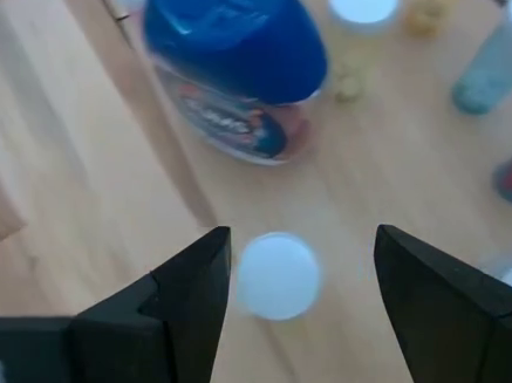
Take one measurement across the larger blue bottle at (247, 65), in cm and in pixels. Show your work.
Real size ~ 6.4 cm
Endpoints: (152, 65), (327, 65)
Apparent size = 327 - 152 = 175 px
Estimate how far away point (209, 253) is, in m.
0.086
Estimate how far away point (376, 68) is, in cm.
20.8
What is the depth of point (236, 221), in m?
0.185
